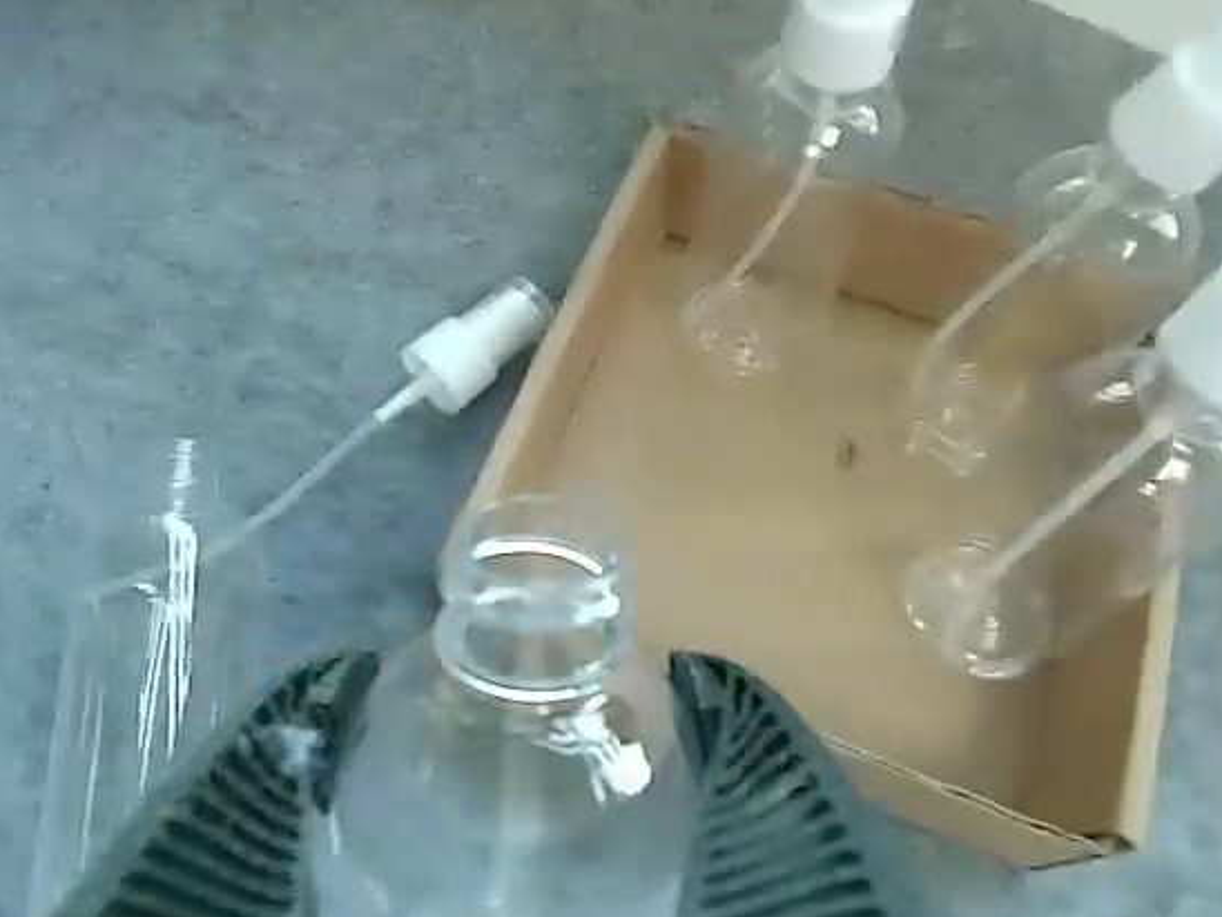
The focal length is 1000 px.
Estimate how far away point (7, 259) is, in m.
0.30
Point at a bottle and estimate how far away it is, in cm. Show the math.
Pixel: (810, 121)
Edge pixels: (719, 120), (868, 181)
Apparent span = √((868 - 719)² + (181 - 120)²) = 161 px
Actual span ≈ 3.8 cm
Distance from the camera = focal length · actual span / apparent span = 1000 · 3.8 / 161 = 23.6 cm
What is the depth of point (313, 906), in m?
0.09
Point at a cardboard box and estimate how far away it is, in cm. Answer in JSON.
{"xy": [777, 507], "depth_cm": 27.6}
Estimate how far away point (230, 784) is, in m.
0.09
